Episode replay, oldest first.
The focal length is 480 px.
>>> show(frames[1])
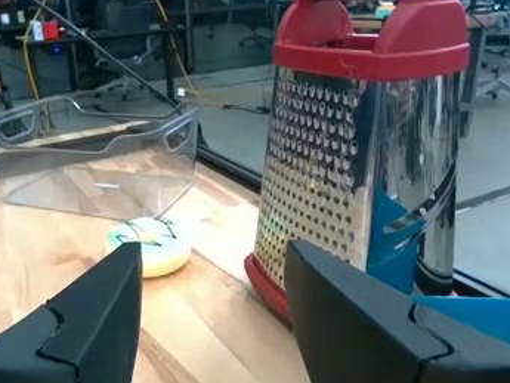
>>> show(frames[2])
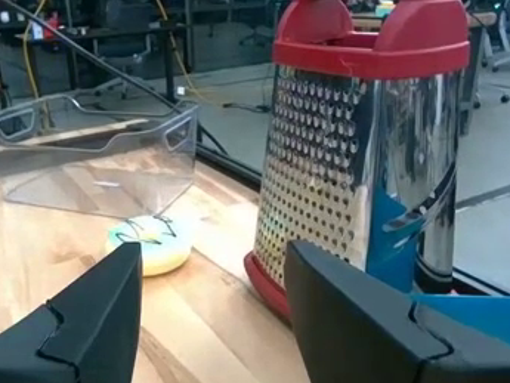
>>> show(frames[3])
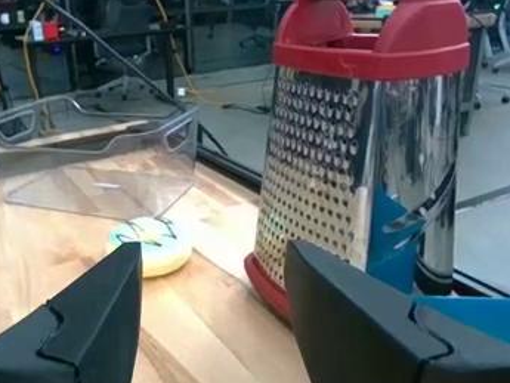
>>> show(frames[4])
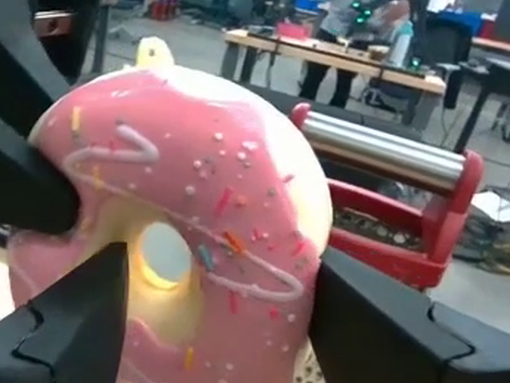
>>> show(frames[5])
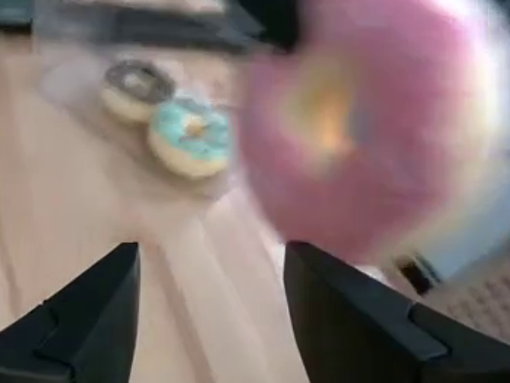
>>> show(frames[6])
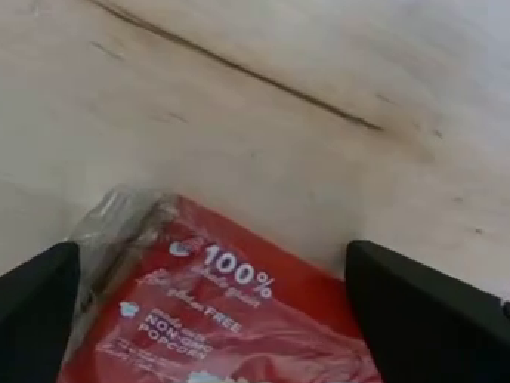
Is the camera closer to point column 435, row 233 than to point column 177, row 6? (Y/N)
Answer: N
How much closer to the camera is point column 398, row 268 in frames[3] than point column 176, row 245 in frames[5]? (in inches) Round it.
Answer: 3 in
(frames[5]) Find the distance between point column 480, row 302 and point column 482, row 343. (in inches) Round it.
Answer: 10 in
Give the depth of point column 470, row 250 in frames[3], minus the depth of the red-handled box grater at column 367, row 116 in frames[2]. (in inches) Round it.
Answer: 76 in
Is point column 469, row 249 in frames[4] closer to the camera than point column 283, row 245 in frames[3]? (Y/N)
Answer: N
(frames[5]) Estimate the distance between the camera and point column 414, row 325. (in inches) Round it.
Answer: 3 in
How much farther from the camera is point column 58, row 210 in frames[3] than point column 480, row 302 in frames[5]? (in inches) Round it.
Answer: 10 in
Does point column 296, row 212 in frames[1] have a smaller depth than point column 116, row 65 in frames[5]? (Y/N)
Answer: Y
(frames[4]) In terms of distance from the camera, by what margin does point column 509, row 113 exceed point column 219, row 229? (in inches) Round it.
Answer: 188 in
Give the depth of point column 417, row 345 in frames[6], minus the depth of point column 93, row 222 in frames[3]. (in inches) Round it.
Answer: -18 in
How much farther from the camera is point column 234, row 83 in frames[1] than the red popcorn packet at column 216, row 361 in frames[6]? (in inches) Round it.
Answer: 191 in
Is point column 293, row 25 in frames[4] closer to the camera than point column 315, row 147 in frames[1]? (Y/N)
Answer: N
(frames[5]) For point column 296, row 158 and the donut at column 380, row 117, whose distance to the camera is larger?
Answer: point column 296, row 158
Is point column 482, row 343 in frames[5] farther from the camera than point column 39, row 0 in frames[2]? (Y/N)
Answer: N
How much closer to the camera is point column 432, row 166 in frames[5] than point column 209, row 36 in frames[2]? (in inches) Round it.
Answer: 181 in
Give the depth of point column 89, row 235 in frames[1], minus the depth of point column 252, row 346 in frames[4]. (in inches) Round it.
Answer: 16 in
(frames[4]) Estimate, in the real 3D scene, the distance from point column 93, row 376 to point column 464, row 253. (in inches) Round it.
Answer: 128 in
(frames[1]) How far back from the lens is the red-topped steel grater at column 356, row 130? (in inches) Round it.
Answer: 12 in
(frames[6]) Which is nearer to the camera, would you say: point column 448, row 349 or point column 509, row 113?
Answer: point column 448, row 349
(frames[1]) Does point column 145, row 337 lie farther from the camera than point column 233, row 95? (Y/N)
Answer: N
